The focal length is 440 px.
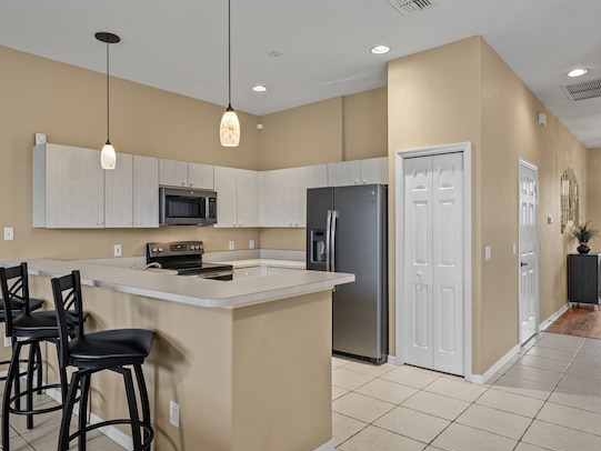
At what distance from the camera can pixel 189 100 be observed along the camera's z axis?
17.6 ft

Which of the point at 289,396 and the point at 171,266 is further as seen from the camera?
the point at 171,266

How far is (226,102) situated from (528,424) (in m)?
4.66

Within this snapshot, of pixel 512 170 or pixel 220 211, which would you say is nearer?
pixel 512 170

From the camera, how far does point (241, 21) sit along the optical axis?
3414mm

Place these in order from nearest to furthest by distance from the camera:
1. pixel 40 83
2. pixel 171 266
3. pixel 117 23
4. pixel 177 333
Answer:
1. pixel 177 333
2. pixel 117 23
3. pixel 40 83
4. pixel 171 266

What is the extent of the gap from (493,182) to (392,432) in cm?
242

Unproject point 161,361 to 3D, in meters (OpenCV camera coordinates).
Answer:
(-0.77, 0.75, 2.39)

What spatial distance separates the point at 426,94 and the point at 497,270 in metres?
1.76

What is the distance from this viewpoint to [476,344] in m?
3.81

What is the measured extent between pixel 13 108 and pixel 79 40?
0.87 meters

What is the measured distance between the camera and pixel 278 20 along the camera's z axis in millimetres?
3410

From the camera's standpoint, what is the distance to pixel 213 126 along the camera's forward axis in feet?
18.5

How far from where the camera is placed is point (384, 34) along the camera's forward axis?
3.70 meters

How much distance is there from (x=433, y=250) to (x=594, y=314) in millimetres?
4346

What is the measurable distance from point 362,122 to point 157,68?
7.89 feet

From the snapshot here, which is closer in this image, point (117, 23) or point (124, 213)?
point (117, 23)

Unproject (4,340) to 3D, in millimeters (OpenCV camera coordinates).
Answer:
(-2625, 1021, 3777)

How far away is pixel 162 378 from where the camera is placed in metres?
2.39

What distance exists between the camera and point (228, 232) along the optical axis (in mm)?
5844

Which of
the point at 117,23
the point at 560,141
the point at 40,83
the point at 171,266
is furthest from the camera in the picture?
the point at 560,141

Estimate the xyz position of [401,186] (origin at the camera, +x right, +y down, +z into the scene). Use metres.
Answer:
(0.97, -0.38, 4.26)

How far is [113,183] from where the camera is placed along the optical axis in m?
4.21
